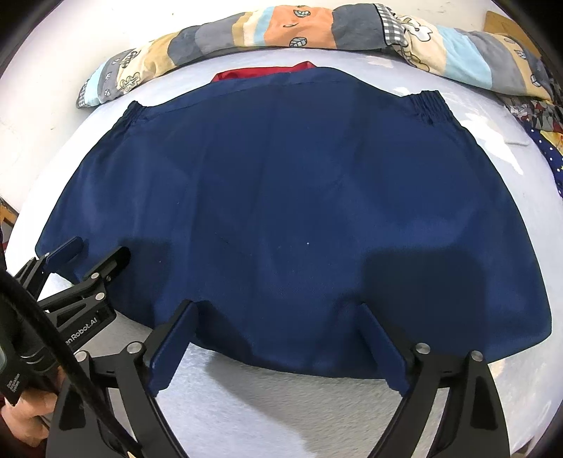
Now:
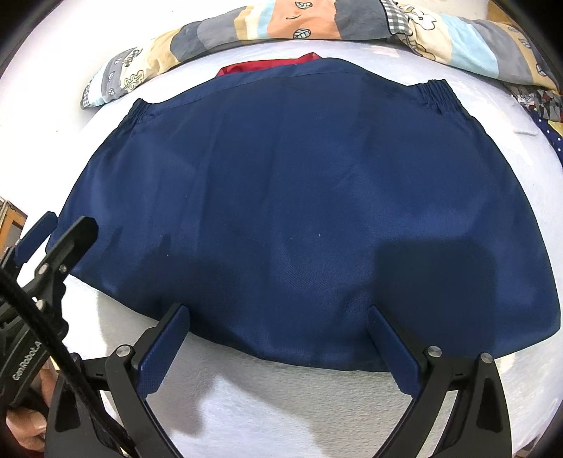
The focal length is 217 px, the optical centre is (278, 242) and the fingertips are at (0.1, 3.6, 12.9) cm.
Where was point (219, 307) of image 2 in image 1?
[206, 313]
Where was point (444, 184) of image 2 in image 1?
[432, 193]
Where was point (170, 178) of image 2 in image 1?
[162, 183]
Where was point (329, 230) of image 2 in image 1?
[316, 241]
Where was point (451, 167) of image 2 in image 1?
[440, 176]
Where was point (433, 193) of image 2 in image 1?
[420, 202]
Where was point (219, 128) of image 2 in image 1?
[211, 133]
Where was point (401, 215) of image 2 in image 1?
[388, 225]
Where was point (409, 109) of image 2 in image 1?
[400, 119]
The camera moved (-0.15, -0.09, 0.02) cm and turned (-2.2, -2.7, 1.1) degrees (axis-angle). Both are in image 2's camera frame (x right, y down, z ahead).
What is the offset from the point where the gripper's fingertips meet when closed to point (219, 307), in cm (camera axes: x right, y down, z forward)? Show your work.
Same point in image 1: (206, 313)
Lens distortion: small
Corrected for the turn = (206, 313) rotated by (2.2, 2.7, -1.1) degrees = (219, 304)
Shift in y = 304 - 307 = -3 px, too small to triangulate
Estimated depth ≈ 12.2 cm
Right of the camera ≈ -3.5 cm
Down from the camera ≈ 3.9 cm
From the fingertips = (right, down, depth) - fingertips = (-3.5, 3.9, 12.2) - (0.1, 3.6, 12.9) = (-3.6, 0.3, -0.7) cm
Between the fingers? maybe
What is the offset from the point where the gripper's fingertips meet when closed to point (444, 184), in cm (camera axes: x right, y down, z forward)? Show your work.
Same point in image 1: (432, 193)
Lens distortion: too large to triangulate
Estimated depth ≈ 11.5 cm
Right of the camera ≈ 11.7 cm
Down from the camera ≈ -4.1 cm
From the fingertips = (right, down, depth) - fingertips = (11.7, -4.1, 11.5) - (0.1, 3.6, 12.9) = (11.6, -7.7, -1.4) cm
Between the fingers? no
